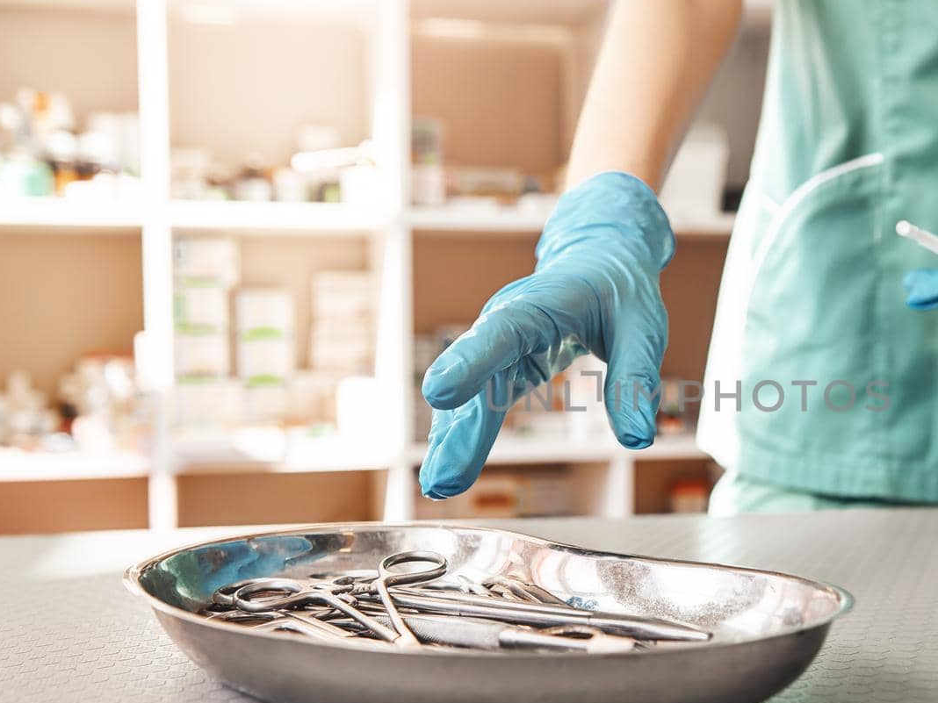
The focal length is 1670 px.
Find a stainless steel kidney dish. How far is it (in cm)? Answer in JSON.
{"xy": [490, 676], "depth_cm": 53.2}
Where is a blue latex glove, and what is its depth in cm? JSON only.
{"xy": [559, 327], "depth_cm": 75.3}
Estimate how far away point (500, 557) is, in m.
0.677
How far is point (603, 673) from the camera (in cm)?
53.2
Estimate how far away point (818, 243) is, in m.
1.046
